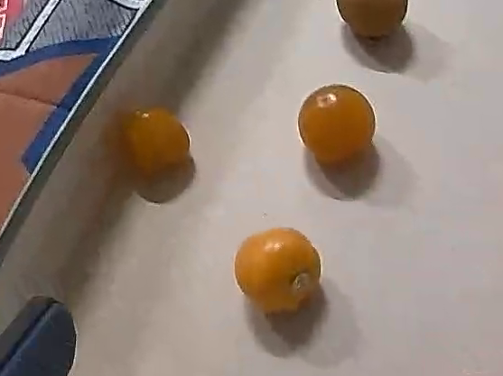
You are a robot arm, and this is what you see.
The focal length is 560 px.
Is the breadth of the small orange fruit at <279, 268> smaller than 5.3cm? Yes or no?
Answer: Yes.
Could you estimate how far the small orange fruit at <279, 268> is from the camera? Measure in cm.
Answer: That's 13.7cm.
